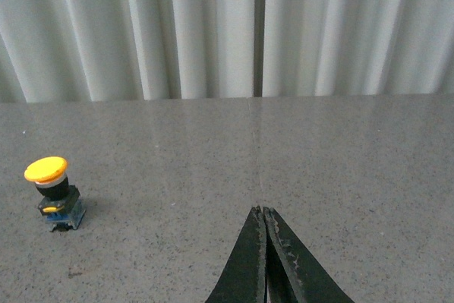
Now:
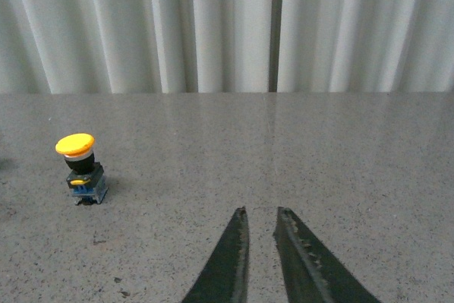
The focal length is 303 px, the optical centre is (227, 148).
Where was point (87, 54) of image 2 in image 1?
[64, 60]
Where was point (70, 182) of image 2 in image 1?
[42, 210]
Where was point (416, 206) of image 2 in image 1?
[403, 221]
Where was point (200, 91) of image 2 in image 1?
[184, 97]
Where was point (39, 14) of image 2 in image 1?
[10, 18]
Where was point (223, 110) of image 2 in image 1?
[207, 118]
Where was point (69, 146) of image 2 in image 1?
[39, 173]
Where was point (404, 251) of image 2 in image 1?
[392, 274]
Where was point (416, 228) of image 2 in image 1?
[404, 247]
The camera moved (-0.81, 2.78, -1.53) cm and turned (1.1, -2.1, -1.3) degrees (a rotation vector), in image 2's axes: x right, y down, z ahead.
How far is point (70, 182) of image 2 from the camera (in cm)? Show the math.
Match in image 1: (42, 210)
Lens distortion: small
Without the rotation = (42, 210) rotated by (-1.1, 2.1, 1.3) degrees = (55, 211)
Disparity in y = 211 - 182 = 29 px
Pixels from centre = 211 - 148 = 63 px
Depth = (focal length * move down - pixels from centre * move ahead) / disparity = (303 * 2.78 - 63 * (-1.53)) / 29 = (842.34 - (-96.39)) / 29 = 938.73 / 29 = 32.4 cm
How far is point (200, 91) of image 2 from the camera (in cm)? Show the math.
Match in image 1: (184, 97)
Lens distortion: small
Without the rotation = (184, 97) rotated by (-1.1, 2.1, 1.3) degrees = (196, 102)
Disparity in y = 102 - 91 = 11 px
Pixels from centre = 102 - 148 = -46 px
Depth = (focal length * move down - pixels from centre * move ahead) / disparity = (303 * 2.78 - (-46) * (-1.53)) / 11 = (842.34 - 70.38) / 11 = 771.96 / 11 = 70.2 cm
